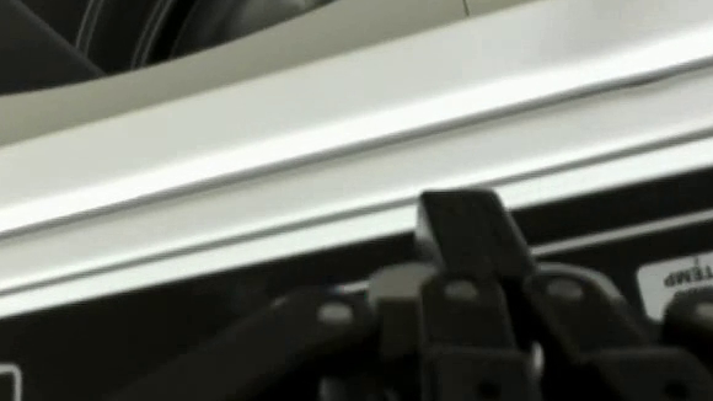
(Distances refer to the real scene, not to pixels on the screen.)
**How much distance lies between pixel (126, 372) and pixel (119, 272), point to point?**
around 0.025 m

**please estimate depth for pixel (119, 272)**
around 0.223 m

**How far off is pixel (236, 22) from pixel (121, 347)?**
around 0.822 m

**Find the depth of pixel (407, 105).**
around 0.215 m

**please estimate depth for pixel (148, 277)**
around 0.221 m

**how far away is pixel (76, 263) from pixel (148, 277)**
around 0.021 m

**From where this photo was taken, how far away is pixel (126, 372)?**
around 0.215 m

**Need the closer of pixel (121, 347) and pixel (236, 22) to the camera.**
pixel (121, 347)

